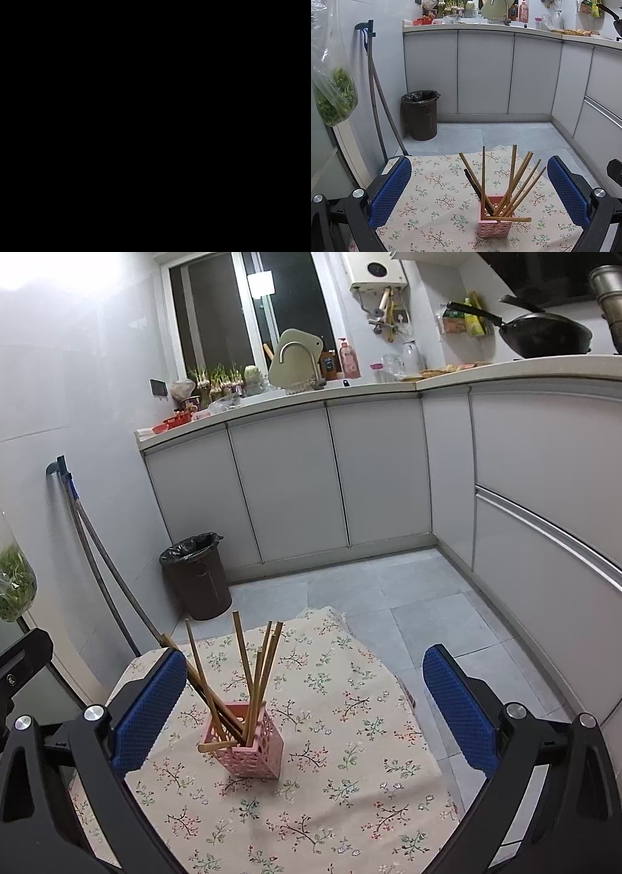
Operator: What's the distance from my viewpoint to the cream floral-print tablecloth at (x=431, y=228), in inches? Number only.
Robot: 14.6
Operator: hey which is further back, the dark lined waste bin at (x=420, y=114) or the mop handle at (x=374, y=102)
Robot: dark lined waste bin
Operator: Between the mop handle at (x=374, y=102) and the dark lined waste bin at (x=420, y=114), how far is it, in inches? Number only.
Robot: 17.8
